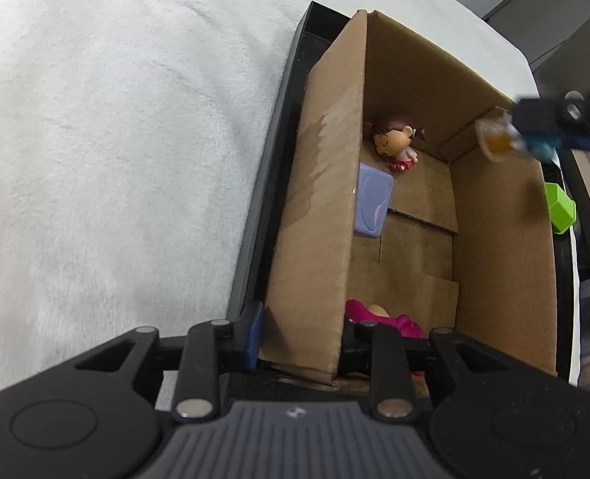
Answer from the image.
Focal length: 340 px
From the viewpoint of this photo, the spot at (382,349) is 8.7 cm away.
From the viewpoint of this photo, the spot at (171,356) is 9.0 cm away.
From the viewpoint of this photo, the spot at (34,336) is 14.4 cm away.
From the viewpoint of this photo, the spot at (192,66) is 22.2 cm away.
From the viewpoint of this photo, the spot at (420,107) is 23.2 cm away.
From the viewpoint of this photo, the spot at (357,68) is 14.4 cm away.
